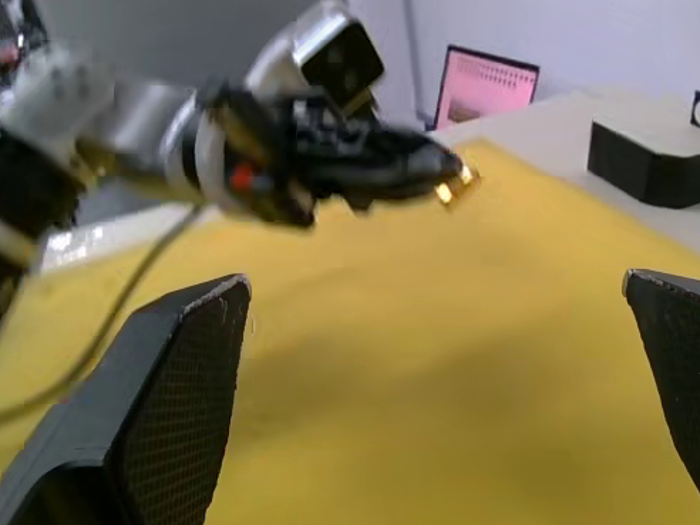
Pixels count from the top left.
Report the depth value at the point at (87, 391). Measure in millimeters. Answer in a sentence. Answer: Its depth is about 65 millimeters.
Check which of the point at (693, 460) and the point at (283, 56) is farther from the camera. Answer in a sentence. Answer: That's the point at (283, 56).
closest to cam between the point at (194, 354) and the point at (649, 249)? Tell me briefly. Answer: The point at (194, 354), by the look of it.
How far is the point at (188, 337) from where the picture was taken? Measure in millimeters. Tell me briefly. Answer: Depth: 75 millimeters.
